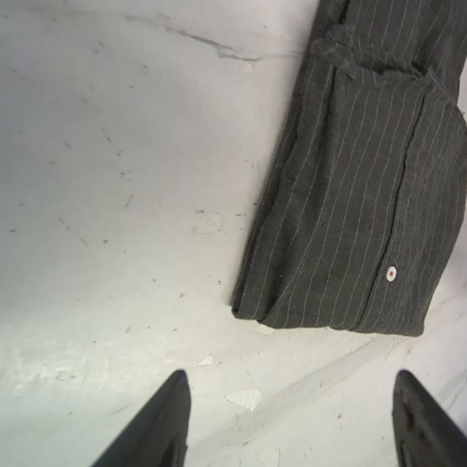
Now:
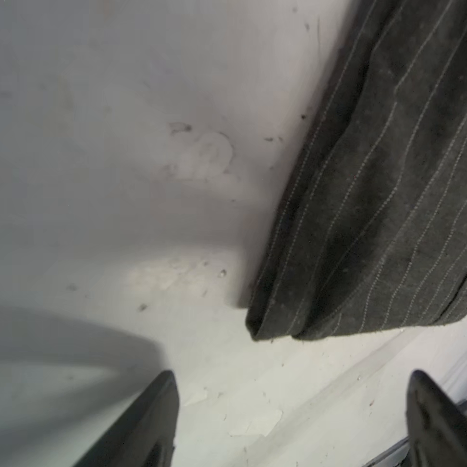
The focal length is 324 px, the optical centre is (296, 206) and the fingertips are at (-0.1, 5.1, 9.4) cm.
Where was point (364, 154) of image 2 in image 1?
[280, 217]
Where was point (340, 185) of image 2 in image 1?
[272, 232]
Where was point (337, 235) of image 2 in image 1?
[277, 260]
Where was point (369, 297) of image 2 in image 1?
[306, 302]
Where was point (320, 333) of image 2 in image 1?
[275, 321]
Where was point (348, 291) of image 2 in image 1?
[284, 289]
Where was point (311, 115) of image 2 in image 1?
[258, 203]
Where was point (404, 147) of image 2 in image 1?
[300, 212]
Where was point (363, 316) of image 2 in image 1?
[303, 314]
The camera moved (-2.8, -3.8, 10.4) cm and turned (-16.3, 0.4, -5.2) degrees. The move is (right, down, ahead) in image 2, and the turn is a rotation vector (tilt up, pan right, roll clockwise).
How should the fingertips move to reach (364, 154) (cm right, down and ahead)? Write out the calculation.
Same point in image 1: (280, 217)
Lens distortion: small
With the camera's turn undone = (280, 217) rotated by (16.3, -0.4, 5.2) degrees = (281, 122)
Disparity in x = 281 - 364 = -83 px
Pixels from centre = 281 - 296 = -15 px
Depth = (focal length * move right - pixels from centre * move ahead) / disparity = (324 * (-2.8) - (-15) * 10.4) / (-83) = (-907.2 - (-156)) / (-83) = -751.2 / (-83) = 9.1 cm
Right of the camera = (x - centre x) * depth / focal length = (364 - 296) * 9.1 / 324 = 1.9 cm
Down from the camera = (y - centre y) * depth / focal length = (154 - 206) * 9.1 / 324 = -1.5 cm
Offset = (right, down, depth) - fingertips = (1.9, -1.5, 9.1) - (-0.1, 5.1, 9.4) = (2.0, -6.6, -0.3) cm
Is that point where the fingertips would close? no
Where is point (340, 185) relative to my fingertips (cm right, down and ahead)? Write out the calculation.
Same point in image 1: (272, 232)
Lens distortion: small
With the camera's turn undone = (272, 232) rotated by (16.3, -0.4, 5.2) degrees = (271, 136)
Disparity in x = 271 - 340 = -69 px
Pixels from centre = 271 - 296 = -25 px
Depth = (focal length * move right - pixels from centre * move ahead) / disparity = (324 * (-2.8) - (-25) * 10.4) / (-69) = (-907.2 - (-260)) / (-69) = -647.2 / (-69) = 9.4 cm
Right of the camera = (x - centre x) * depth / focal length = (340 - 296) * 9.4 / 324 = 1.3 cm
Down from the camera = (y - centre y) * depth / focal length = (185 - 206) * 9.4 / 324 = -0.6 cm
Offset = (right, down, depth) - fingertips = (1.3, -0.6, 9.4) - (-0.1, 5.1, 9.4) = (1.4, -5.7, 0.0) cm
Is that point where the fingertips would close? no
